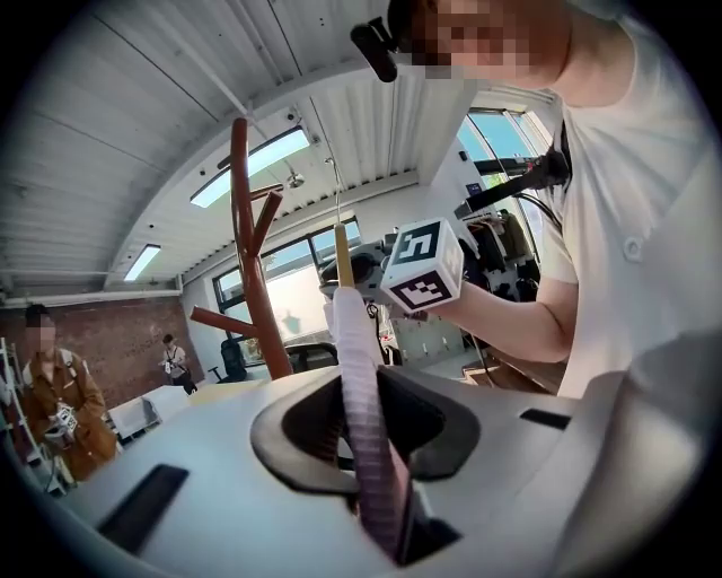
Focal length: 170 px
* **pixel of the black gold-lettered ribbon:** not visible
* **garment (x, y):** <361, 395>
